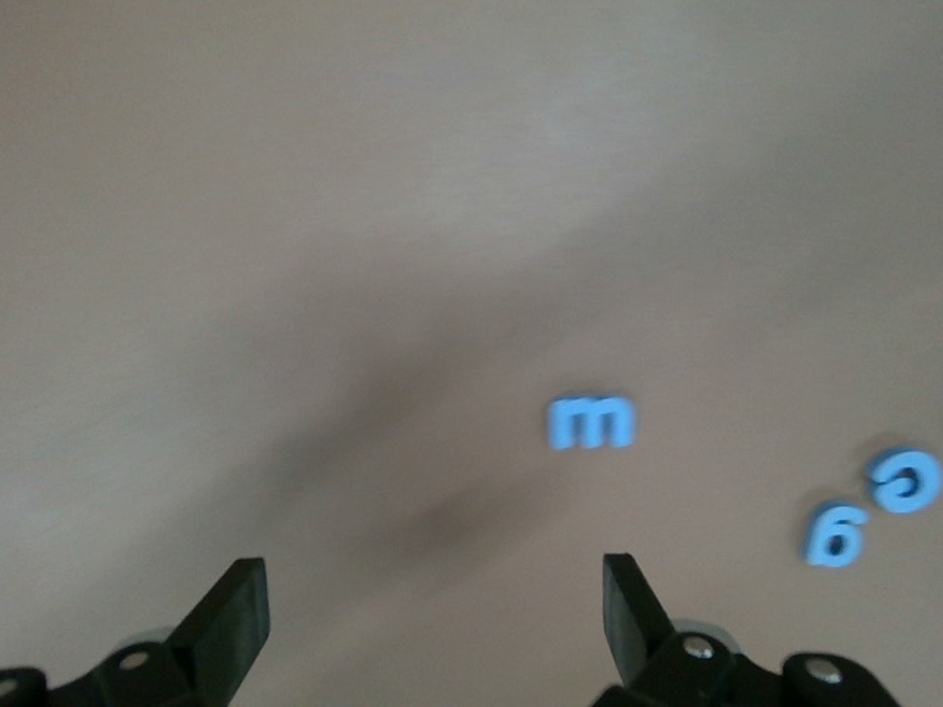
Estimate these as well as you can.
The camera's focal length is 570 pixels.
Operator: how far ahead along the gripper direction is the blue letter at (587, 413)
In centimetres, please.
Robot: About 10.2 centimetres
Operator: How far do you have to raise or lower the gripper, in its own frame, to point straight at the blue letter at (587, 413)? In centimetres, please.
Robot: Up 2.2 centimetres
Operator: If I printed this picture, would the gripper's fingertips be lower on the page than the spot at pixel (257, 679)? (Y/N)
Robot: N
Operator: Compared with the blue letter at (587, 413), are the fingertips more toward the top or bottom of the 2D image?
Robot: Bottom
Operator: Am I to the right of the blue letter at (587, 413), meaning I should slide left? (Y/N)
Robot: N
